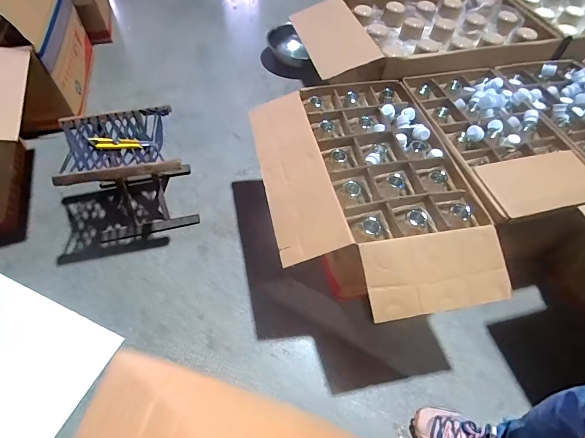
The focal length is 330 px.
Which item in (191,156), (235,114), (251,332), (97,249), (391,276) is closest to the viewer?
(391,276)

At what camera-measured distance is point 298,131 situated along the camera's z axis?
39.54 inches

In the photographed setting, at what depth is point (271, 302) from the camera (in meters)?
1.018

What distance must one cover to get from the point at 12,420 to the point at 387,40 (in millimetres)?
1591

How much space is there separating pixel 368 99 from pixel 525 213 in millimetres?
585

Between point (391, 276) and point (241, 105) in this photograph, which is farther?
point (241, 105)

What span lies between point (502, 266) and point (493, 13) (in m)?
1.077

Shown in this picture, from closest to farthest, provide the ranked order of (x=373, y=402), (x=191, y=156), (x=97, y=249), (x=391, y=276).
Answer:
1. (x=391, y=276)
2. (x=373, y=402)
3. (x=97, y=249)
4. (x=191, y=156)

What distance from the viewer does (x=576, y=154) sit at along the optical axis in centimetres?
96.4

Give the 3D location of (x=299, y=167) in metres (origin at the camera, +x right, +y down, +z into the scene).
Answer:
(0.020, -0.142, 0.912)

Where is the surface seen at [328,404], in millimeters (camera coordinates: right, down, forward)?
(94, 486, 872)

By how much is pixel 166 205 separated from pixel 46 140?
2.236 feet

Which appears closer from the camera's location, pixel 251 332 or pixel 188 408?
pixel 188 408

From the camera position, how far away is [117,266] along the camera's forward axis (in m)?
1.072

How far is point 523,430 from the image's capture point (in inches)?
25.50

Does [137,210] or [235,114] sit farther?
[235,114]

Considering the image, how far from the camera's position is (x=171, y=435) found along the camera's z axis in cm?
42.6

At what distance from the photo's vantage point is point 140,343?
0.924 m

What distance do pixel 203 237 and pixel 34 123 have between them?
0.878m

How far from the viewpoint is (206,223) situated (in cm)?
117.7

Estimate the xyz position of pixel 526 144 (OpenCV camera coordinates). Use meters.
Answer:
(0.690, -0.219, 0.978)

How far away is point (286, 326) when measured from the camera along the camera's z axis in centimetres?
98.6

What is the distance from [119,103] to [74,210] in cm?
77.9
